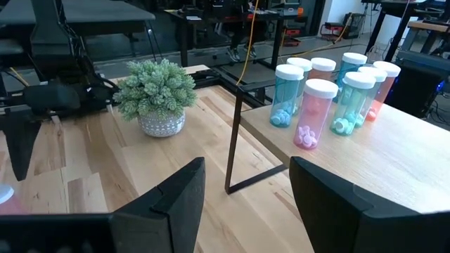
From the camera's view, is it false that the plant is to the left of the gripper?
no

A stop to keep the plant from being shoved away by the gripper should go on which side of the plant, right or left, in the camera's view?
left

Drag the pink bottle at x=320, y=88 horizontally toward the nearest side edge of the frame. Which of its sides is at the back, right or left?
left

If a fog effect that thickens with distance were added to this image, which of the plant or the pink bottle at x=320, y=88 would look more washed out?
the plant

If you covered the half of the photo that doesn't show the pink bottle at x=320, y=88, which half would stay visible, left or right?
right

